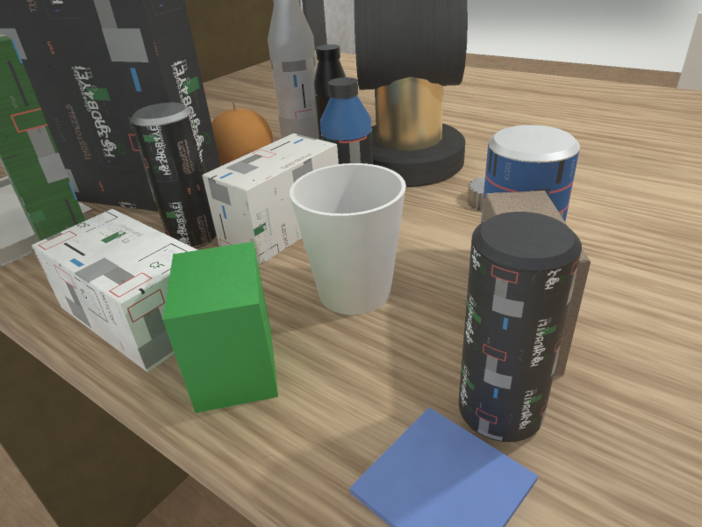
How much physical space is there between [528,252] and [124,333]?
0.28 metres

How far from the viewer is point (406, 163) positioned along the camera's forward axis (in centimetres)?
59.0

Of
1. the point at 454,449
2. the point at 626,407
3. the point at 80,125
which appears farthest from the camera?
the point at 80,125

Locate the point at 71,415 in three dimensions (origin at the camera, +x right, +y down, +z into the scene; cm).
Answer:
(-54.8, 29.7, 102.5)

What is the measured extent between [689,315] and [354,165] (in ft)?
0.94

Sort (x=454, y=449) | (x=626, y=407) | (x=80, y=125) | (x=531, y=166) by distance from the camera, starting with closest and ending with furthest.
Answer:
1. (x=454, y=449)
2. (x=626, y=407)
3. (x=531, y=166)
4. (x=80, y=125)

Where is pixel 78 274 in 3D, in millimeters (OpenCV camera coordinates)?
(-198, 8, 380)

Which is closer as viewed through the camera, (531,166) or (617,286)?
(531,166)

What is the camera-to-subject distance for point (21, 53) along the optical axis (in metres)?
0.54

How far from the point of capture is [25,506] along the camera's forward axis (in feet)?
4.34

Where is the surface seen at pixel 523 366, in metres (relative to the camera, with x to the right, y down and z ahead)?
(0.092, 0.055, 0.278)

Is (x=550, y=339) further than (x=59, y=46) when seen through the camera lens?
No

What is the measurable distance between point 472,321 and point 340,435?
0.12 meters

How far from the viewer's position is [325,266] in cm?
39.8

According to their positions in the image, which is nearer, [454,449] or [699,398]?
[454,449]

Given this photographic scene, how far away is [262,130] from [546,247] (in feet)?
1.53

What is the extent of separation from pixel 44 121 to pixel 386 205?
1.029 feet

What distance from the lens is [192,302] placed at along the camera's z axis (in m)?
0.32

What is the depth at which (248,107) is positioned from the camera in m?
0.90

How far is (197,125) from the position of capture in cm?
55.6

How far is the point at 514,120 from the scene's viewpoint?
0.77 m

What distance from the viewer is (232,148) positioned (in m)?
0.63

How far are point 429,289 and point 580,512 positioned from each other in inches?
8.23
